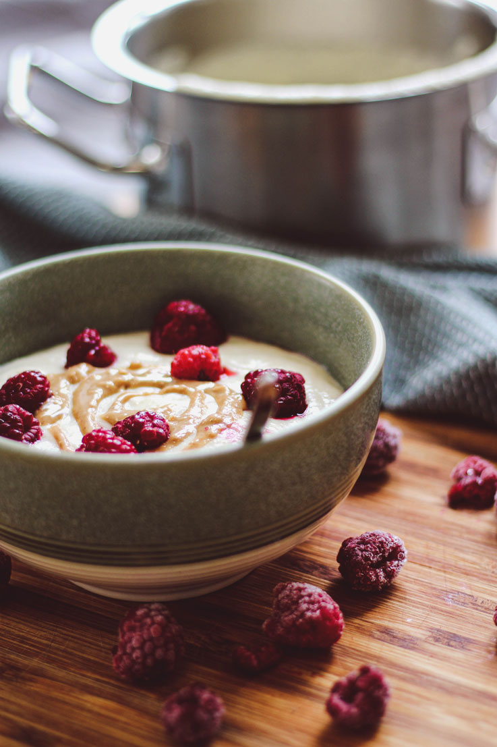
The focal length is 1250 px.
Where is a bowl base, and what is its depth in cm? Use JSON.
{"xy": [161, 590], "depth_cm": 37.5}
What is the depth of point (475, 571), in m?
0.404
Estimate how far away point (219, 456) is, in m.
0.336
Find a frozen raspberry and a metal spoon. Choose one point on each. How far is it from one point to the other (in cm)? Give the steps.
Frozen raspberry: at (148, 643), depth ≈ 35.3 cm
Metal spoon: at (261, 405), depth ≈ 33.5 cm
Gap across the image ≈ 7.5 cm
Depth gap = 35.3 − 33.5 = 1.8 cm
Distance = √(gap across the image² + depth gap²) = √(7.5² + 1.8²) = 7.7 cm
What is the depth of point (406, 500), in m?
0.442
